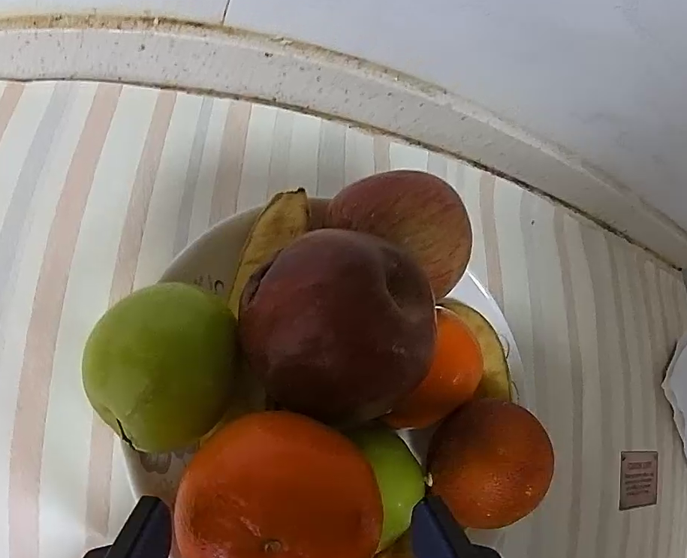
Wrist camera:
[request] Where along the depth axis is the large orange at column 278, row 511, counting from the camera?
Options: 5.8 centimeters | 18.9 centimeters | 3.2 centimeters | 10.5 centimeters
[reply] 10.5 centimeters
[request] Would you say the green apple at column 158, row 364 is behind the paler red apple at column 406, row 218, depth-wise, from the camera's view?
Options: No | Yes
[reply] No
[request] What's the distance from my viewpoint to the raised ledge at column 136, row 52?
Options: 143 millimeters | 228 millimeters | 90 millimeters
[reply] 228 millimeters
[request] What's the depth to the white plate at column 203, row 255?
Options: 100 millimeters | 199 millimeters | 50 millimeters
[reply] 199 millimeters
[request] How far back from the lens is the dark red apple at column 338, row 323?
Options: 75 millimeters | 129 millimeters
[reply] 129 millimeters
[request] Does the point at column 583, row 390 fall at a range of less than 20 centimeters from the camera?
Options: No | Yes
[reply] No
